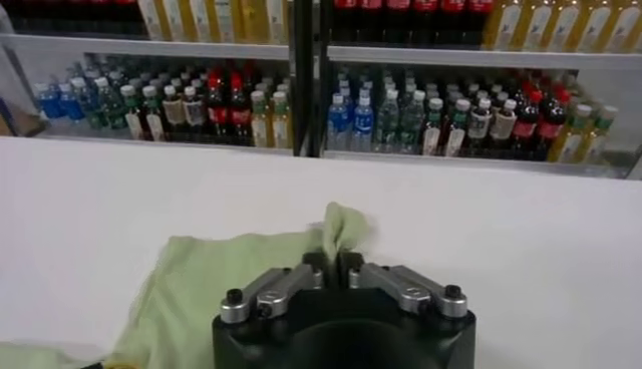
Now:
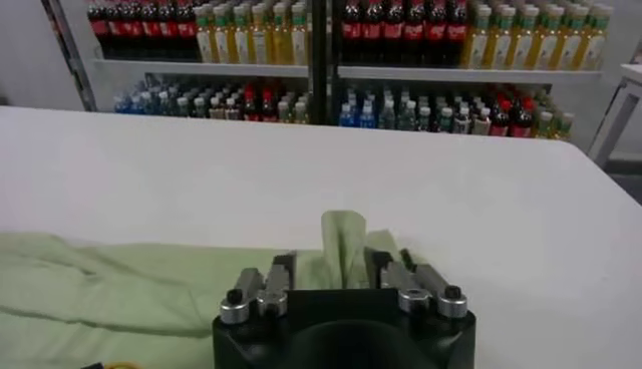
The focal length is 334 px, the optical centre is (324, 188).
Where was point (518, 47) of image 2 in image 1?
[559, 22]
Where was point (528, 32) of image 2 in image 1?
[573, 2]
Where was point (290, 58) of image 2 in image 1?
[265, 34]
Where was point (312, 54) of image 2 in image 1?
[294, 31]
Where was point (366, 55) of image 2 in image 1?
[364, 31]
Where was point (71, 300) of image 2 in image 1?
out of view
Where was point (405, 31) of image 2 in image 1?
[416, 0]
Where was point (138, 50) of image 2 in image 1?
[62, 21]
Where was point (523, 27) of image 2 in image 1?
out of view
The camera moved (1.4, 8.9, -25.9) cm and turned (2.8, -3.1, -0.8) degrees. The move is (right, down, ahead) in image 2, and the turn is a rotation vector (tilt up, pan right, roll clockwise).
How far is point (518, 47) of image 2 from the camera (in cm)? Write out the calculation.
Same point in image 1: (559, 22)
Lens distortion: small
With the camera's turn undone = (559, 22) rotated by (-2.8, 3.1, 0.8) degrees = (583, 39)
Shift in x = 583 - 518 = 65 px
Pixels from centre = 583 - 324 = 259 px
Depth = (focal length * move right - pixels from centre * move ahead) / shift = (334 * 1.4 - 259 * (-25.9)) / 65 = (467.6 - (-6708.1)) / 65 = 7175.7 / 65 = 110.4 cm
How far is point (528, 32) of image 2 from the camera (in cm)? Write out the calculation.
Same point in image 1: (573, 2)
Lens distortion: small
With the camera's turn undone = (573, 2) rotated by (-2.8, 3.1, 0.8) degrees = (598, 19)
Shift in x = 598 - 528 = 70 px
Pixels from centre = 598 - 324 = 274 px
Depth = (focal length * move right - pixels from centre * move ahead) / shift = (334 * 1.4 - 274 * (-25.9)) / 70 = (467.6 - (-7096.6)) / 70 = 7564.2 / 70 = 108.1 cm
